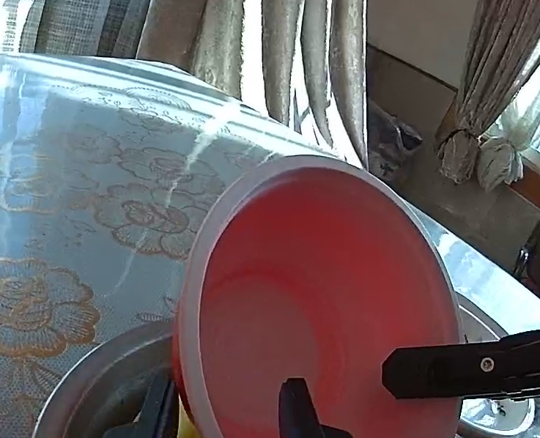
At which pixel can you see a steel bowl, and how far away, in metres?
[78,397], 0.135 metres

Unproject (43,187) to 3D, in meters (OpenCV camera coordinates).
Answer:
(-0.187, -0.030, 0.340)

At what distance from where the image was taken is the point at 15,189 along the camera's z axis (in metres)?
0.321

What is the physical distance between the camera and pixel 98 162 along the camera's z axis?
419mm

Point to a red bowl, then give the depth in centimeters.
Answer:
(320,316), 17.4 centimeters

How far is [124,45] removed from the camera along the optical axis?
108.3 centimetres

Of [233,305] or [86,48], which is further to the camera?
[86,48]

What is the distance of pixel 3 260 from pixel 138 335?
0.139m

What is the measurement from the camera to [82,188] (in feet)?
1.188

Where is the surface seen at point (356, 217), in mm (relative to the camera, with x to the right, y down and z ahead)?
(32, -1, 167)

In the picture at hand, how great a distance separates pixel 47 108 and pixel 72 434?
47.6 cm

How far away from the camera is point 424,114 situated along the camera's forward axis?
7.581 ft

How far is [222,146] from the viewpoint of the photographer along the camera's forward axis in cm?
59.4

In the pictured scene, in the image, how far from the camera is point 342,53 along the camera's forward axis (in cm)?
149.4

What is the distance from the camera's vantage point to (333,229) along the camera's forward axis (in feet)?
0.553

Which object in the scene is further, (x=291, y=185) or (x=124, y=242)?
(x=124, y=242)

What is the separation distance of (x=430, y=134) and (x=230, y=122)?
6.092ft

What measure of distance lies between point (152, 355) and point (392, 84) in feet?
8.118

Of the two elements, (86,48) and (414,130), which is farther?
(414,130)
